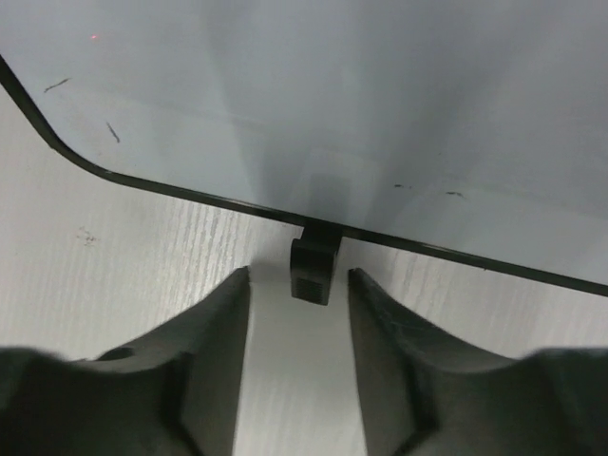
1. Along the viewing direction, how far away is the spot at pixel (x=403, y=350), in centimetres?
About 7.5 cm.
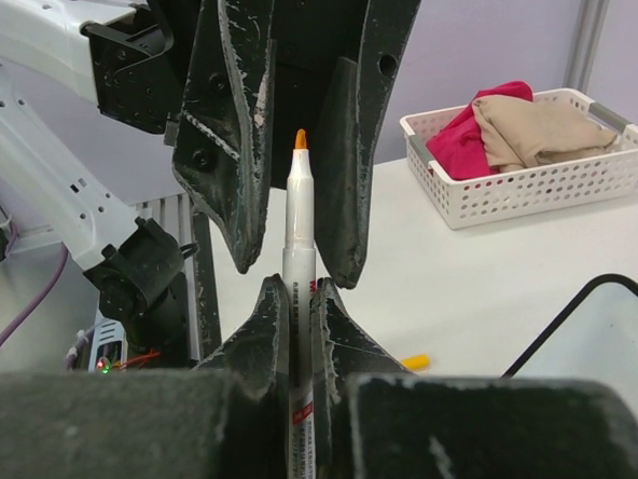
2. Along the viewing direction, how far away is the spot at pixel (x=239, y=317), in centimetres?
About 56.6 cm.
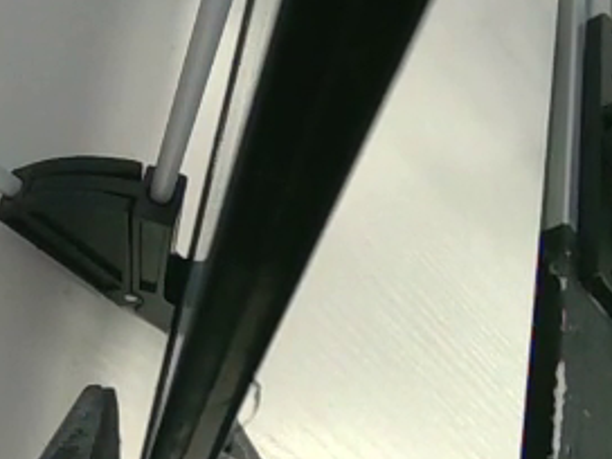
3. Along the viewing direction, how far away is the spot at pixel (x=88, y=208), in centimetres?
About 22.9 cm.
